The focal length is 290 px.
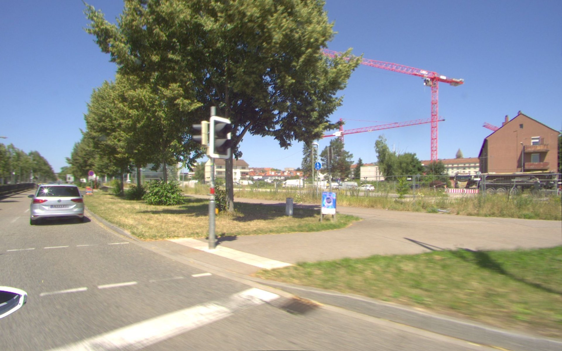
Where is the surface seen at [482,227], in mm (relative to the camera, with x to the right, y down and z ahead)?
(7295, 1611, 10423)

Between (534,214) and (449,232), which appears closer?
(449,232)

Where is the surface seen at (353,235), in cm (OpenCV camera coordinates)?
(229, 166, 916)

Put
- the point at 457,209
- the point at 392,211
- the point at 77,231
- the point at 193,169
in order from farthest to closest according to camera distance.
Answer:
the point at 193,169
the point at 392,211
the point at 457,209
the point at 77,231

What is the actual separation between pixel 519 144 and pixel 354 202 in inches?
1881

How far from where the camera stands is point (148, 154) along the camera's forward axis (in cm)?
2324

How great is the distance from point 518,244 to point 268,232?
7078 millimetres

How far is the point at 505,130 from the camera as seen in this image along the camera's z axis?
50411mm

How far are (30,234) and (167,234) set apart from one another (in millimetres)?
4514

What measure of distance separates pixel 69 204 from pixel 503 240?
15.1 m

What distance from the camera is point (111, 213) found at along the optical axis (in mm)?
14502

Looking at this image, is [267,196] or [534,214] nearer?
[534,214]

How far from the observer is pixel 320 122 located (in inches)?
513

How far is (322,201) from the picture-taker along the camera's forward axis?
12177 millimetres

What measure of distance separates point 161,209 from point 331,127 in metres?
10.9

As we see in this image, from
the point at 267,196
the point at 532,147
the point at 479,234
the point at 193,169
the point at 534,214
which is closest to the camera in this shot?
the point at 479,234

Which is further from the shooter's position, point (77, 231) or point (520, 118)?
point (520, 118)

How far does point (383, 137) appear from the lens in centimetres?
7245

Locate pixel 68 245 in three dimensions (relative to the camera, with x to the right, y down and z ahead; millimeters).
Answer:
(-5655, 1648, 7631)

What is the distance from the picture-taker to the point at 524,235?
8.80 m

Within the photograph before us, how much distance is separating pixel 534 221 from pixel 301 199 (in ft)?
47.6

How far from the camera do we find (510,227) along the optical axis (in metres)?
10.4

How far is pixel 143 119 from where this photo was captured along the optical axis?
19.6 metres
